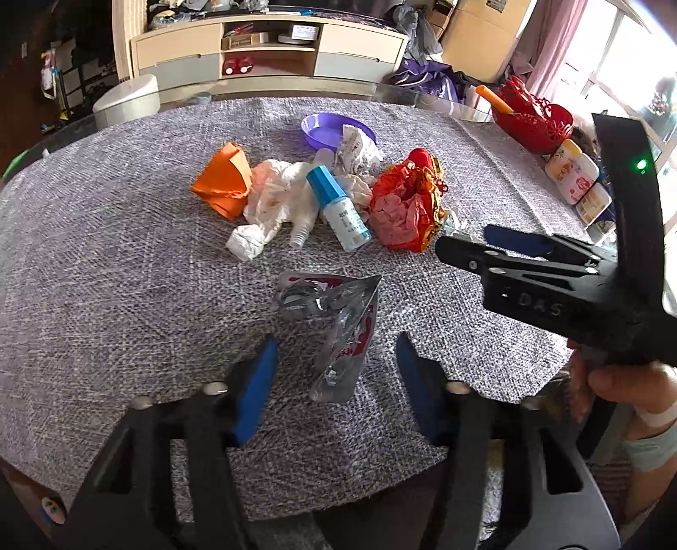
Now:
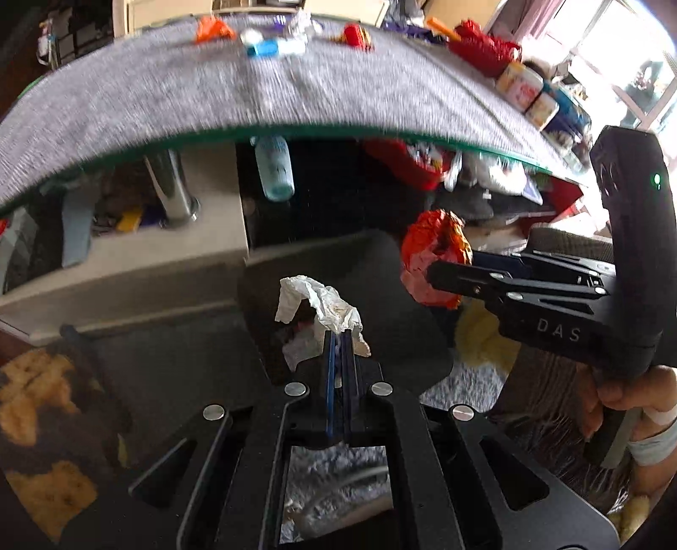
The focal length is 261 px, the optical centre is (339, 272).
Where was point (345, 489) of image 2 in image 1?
out of view
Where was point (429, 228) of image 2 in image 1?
moved
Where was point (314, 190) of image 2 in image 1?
hidden
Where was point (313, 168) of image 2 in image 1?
hidden
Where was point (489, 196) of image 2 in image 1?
hidden
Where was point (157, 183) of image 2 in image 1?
hidden
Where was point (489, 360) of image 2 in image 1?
hidden
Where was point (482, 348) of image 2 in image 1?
hidden
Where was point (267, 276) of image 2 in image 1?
hidden
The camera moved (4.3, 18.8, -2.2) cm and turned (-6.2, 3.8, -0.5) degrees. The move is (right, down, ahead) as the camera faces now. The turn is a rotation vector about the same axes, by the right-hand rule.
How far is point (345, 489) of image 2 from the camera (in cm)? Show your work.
In image 1: out of view, so can't triangulate
Estimated depth ≈ 34.9 cm
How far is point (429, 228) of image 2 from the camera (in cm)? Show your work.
In image 1: it moved, so can't triangulate
Estimated depth ≈ 16.8 cm
